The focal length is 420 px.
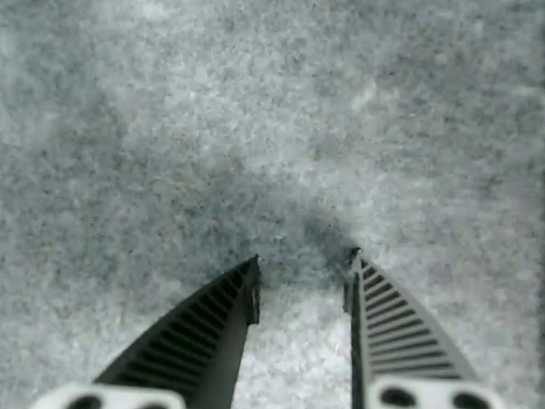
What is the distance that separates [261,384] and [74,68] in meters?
0.107

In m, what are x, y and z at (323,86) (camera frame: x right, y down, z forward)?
(0.014, -0.032, 0.113)

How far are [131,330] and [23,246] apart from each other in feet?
0.141

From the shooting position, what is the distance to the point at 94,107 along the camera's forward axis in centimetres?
12.1

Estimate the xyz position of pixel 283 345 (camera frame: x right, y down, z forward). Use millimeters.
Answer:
(3, 42, 122)

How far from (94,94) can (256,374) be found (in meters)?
0.094

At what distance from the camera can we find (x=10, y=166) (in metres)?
0.127

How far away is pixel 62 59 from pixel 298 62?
67mm

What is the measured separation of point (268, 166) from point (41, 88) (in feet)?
0.230

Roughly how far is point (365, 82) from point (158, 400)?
89 mm

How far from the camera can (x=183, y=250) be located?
4.77 inches

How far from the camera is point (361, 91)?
0.367ft

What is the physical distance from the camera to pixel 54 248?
0.129m

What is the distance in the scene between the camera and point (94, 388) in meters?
0.074

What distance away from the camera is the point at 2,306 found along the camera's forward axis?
0.441 ft

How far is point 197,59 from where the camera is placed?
0.379 ft

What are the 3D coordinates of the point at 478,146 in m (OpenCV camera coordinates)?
(0.054, -0.015, 0.110)

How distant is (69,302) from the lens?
0.130m
